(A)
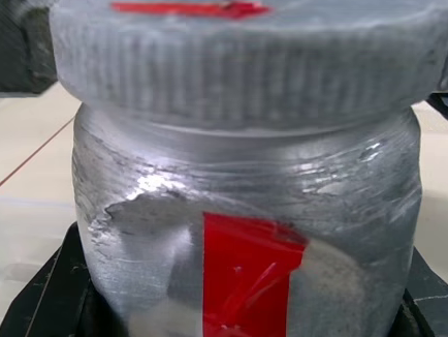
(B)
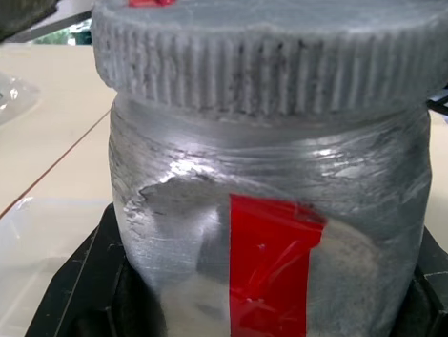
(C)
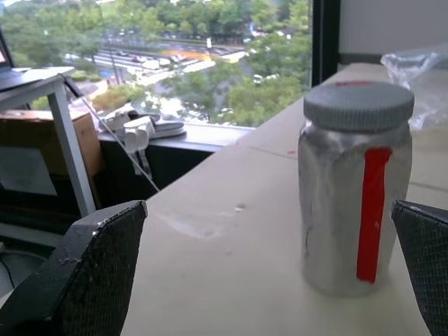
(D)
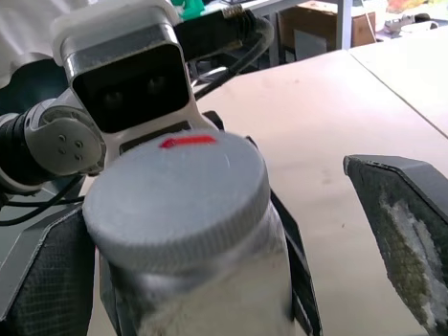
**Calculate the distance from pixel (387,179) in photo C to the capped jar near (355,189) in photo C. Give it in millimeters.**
14 millimetres

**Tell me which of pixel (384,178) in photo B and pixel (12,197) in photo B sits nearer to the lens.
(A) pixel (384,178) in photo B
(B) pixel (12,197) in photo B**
A

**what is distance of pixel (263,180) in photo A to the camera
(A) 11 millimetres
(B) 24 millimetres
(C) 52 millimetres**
C

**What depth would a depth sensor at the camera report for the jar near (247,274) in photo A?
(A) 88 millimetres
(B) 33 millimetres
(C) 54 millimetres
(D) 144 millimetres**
C

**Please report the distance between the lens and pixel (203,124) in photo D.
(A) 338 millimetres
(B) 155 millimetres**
B

